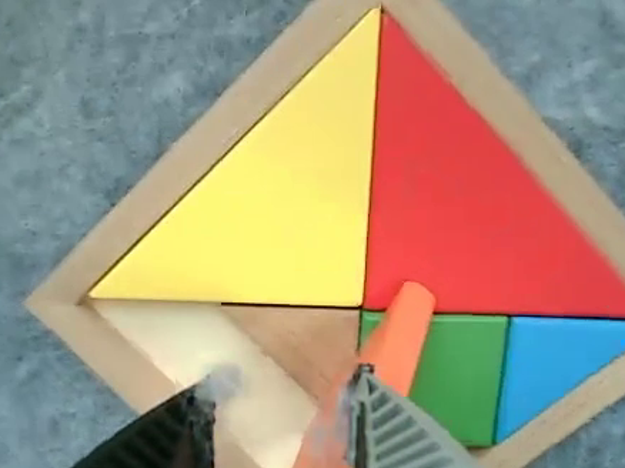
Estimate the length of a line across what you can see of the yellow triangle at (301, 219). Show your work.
Real span ~ 4.5 cm
Opposite edges: (232, 150), (363, 281)
Apparent span = sqrt((363 - 232)**2 + (281 - 150)**2) = 185 px
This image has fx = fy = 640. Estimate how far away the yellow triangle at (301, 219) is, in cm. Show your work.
Depth = focal length * real span / apparent span = 640 * 4.5 / 185 = 15.6 cm
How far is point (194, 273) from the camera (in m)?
0.16
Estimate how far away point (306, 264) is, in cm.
15.7
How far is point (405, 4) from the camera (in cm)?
14.1
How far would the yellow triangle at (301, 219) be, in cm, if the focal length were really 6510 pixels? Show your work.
Depth = focal length * real span / apparent span = 6510 * 4.5 / 185 = 158.4 cm
